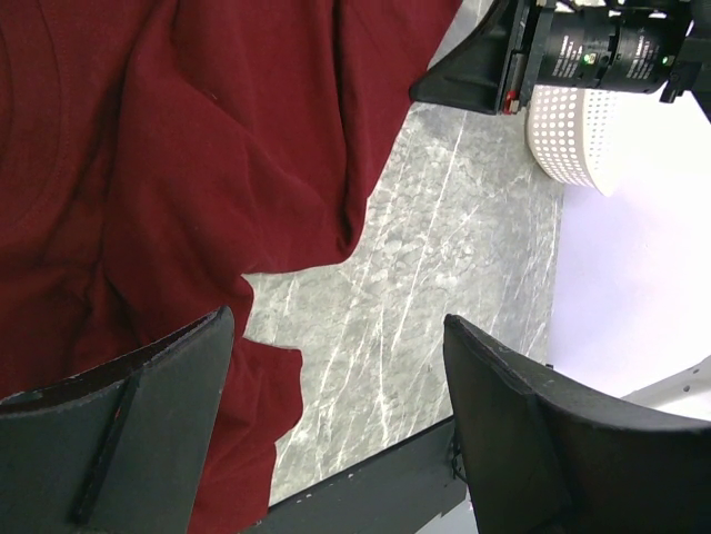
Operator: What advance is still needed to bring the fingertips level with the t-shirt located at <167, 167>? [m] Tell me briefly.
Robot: 0.092 metres or so.
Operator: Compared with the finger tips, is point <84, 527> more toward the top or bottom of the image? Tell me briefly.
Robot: Point <84, 527> is nearer the bottom of the image than the finger tips.
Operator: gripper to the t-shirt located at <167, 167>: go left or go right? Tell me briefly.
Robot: Looks like left.
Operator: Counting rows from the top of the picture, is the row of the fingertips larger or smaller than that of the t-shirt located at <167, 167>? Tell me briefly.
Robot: The row number is larger for the fingertips.
